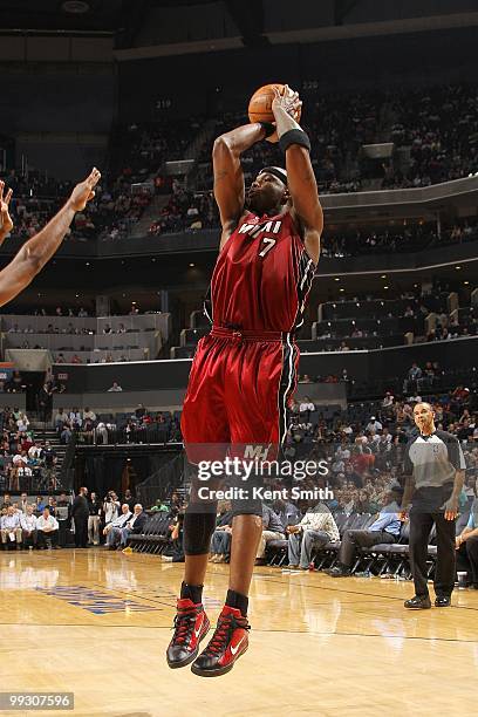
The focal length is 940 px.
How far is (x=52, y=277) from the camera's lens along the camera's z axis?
39312mm

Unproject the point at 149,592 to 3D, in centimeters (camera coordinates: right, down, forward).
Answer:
(-106, 278, 1111)

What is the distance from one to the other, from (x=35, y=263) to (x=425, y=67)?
4109 cm

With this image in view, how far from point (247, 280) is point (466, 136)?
3528 cm

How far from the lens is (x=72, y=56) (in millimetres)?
45188

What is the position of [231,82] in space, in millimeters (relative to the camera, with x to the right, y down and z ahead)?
(-355, -12867, 43625)

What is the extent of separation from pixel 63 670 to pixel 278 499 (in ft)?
33.0

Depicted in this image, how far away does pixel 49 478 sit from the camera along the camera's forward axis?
87.1 ft

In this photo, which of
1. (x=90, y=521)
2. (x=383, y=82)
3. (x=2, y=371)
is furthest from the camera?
(x=383, y=82)

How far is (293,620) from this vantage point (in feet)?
27.7

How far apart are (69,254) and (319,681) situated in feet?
113

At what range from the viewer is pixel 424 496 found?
9.39 metres

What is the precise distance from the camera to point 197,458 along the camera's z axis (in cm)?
420

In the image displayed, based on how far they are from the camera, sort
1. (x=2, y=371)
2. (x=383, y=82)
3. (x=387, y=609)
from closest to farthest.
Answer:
(x=387, y=609) → (x=2, y=371) → (x=383, y=82)

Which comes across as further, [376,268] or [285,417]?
[376,268]

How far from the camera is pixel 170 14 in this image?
1737 inches

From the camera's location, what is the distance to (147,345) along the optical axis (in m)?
37.1

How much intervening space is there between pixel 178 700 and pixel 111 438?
26.0m

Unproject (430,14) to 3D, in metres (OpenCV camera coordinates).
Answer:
(8.36, -15.00, 40.81)

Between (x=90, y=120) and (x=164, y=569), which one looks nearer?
(x=164, y=569)

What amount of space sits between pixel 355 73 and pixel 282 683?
40436 mm

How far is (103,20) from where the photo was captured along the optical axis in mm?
44031

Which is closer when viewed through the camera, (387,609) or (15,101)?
(387,609)
